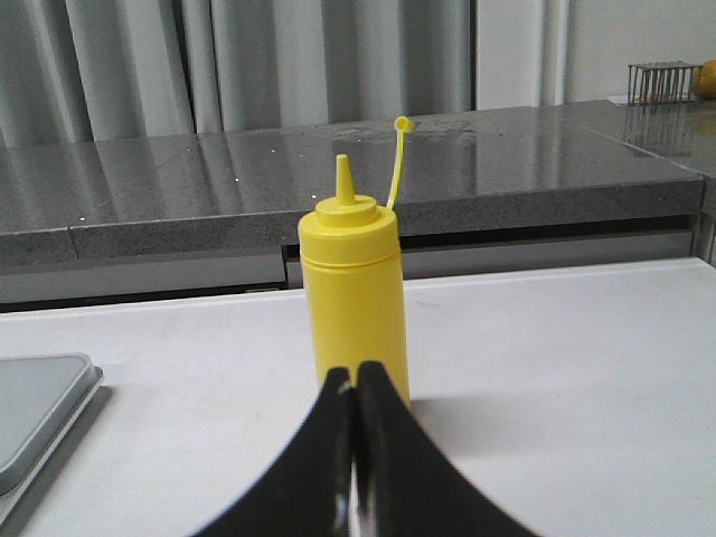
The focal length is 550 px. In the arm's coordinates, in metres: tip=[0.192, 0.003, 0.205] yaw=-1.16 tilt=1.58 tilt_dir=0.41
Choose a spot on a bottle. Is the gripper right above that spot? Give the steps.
Bottle: at (351, 263)
Spot straight below the gripper: below the picture
Gap right in the picture ≈ -0.010 m
Gap up in the picture ≈ 0.195 m
Picture right, in the arm's axes = (cos(yaw), sin(yaw)) = (cos(-1.16), sin(-1.16)) = (0.399, -0.917)
Picture up, in the arm's axes = (-sin(yaw), cos(yaw)) = (0.917, 0.399)
Move = gap right * picture right + gap up * picture up = -0.010 * (0.399, -0.917) + 0.195 * (0.917, 0.399) = (0.175, 0.087) m
New position = tip + move = (0.192, 0.003) + (0.175, 0.087) = (0.367, 0.090) m
Length of the move = sqrt(0.175^2 + 0.087^2) = 0.195 m
Lined up (within 0.02 m)? 0.195 >= 0.02, so no
